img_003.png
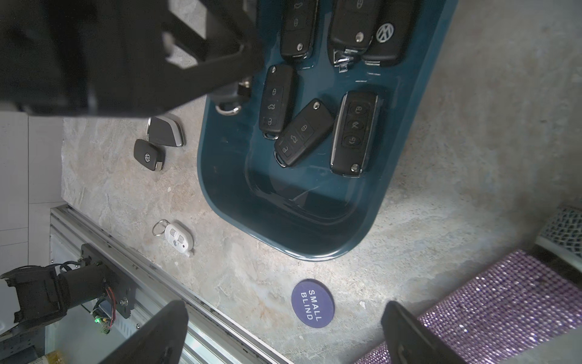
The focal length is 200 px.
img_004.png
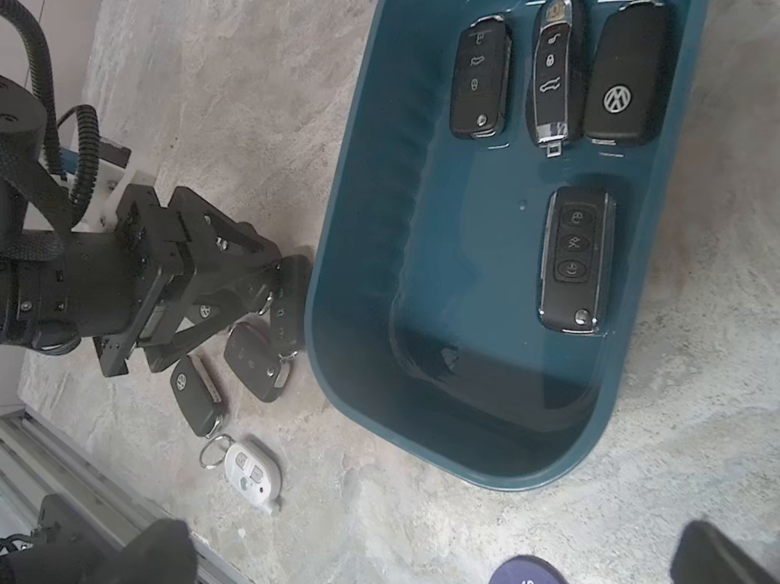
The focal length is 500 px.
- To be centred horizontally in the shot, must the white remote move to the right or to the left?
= right
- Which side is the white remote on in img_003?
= left
